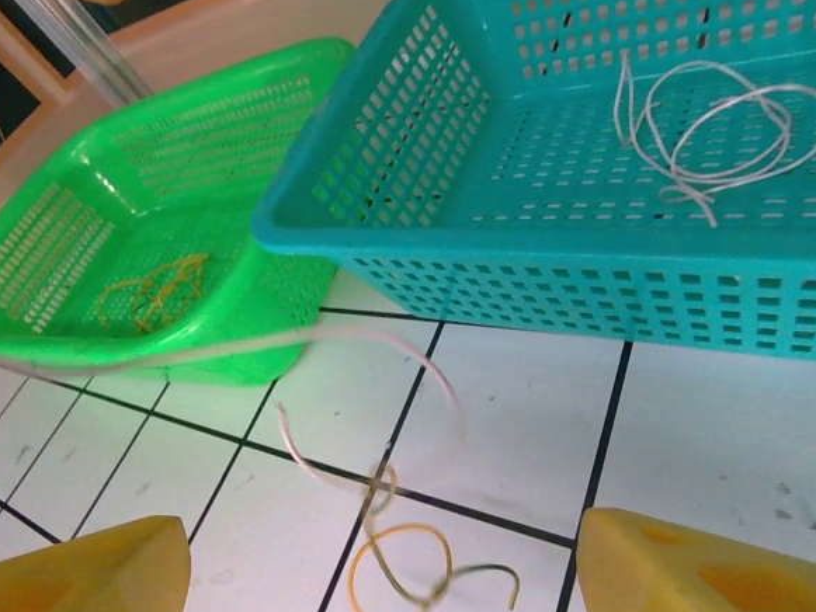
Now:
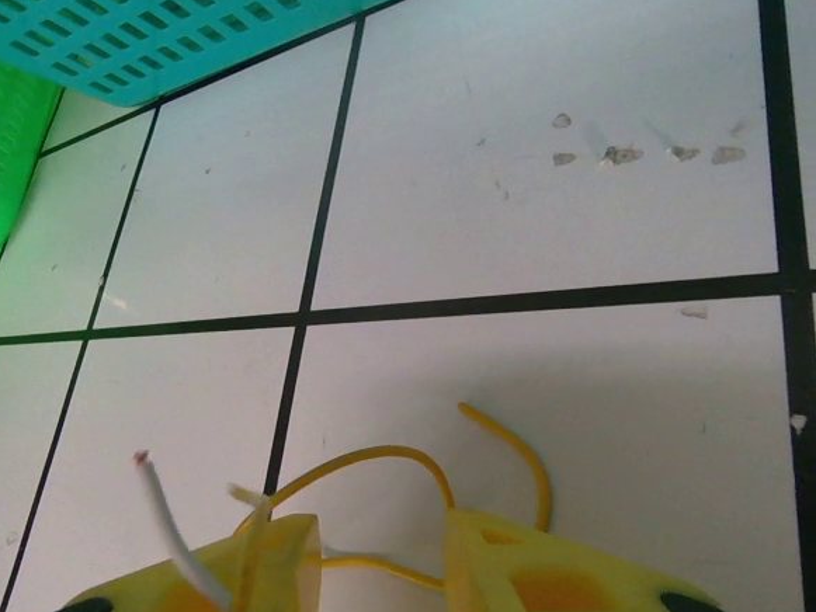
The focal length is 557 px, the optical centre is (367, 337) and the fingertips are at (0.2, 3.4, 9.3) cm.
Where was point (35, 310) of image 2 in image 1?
[317, 442]
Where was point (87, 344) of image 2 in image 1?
[375, 491]
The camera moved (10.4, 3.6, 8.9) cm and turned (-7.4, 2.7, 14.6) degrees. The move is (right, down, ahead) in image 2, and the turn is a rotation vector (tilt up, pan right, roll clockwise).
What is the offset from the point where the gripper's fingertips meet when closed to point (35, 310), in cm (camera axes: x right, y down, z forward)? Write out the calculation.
In image 1: (317, 442)
Lens distortion: small
Corrected for the turn = (317, 442) rotated by (7.4, -2.7, -14.6) degrees = (310, 382)
Parallax in x = 310 - 35 = 275 px
Pixels from centre = 310 - 367 = -57 px
Depth = (focal length * move right - pixels from centre * move ahead) / parallax = (557 * 10.4 - (-57) * 8.9) / 275 = (5792.8 - (-507.3)) / 275 = 6300.1 / 275 = 22.9 cm
Right of the camera: about -13.8 cm
Down from the camera: about -1.1 cm
From the fingertips = (right, down, depth) - fingertips = (-13.8, -1.1, 22.9) - (0.2, 3.4, 9.3) = (-14.0, -4.5, 13.6) cm
Is that point where the fingertips would close? no
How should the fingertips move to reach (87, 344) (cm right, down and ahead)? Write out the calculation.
In image 1: (375, 491)
Lens distortion: small
Corrected for the turn = (375, 491) rotated by (7.4, -2.7, -14.6) degrees = (378, 413)
Parallax in x = 378 - 87 = 291 px
Pixels from centre = 378 - 367 = 11 px
Depth = (focal length * move right - pixels from centre * move ahead) / parallax = (557 * 10.4 - 11 * 8.9) / 291 = (5792.8 - 97.9) / 291 = 5694.9 / 291 = 19.6 cm
Right of the camera = (x - centre x) * depth / focal length = (87 - 367) * 19.6 / 557 = -9.9 cm
Down from the camera = (y - centre y) * depth / focal length = (344 - 337) * 19.6 / 557 = 0.2 cm
From the fingertips = (right, down, depth) - fingertips = (-9.9, 0.2, 19.6) - (0.2, 3.4, 9.3) = (-10.1, -3.2, 10.3) cm
Is that point where the fingertips would close? no
